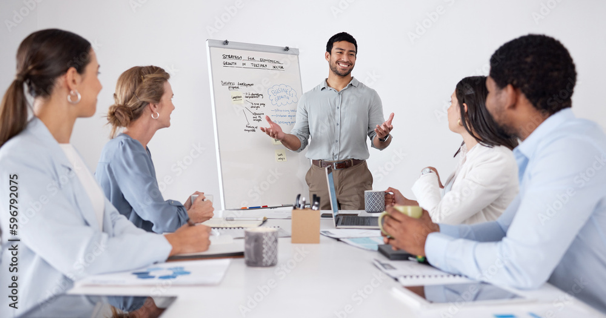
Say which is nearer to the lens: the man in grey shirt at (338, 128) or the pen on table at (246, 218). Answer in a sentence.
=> Comparing the man in grey shirt at (338, 128) and the pen on table at (246, 218), the smaller distance from the camera belongs to the pen on table.
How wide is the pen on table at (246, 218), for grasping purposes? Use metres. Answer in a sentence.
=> The width across the pen on table at (246, 218) works out to 0.01 meters.
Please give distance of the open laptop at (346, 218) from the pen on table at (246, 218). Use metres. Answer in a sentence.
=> The Euclidean distance from the open laptop at (346, 218) to the pen on table at (246, 218) measures 0.38 meters.
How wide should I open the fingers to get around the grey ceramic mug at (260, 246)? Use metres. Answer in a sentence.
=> A gripper closing on the grey ceramic mug at (260, 246) needs an opening of about 0.08 meters.
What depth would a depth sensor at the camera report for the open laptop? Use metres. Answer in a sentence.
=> Measured from the camera, the open laptop is 1.99 meters away.
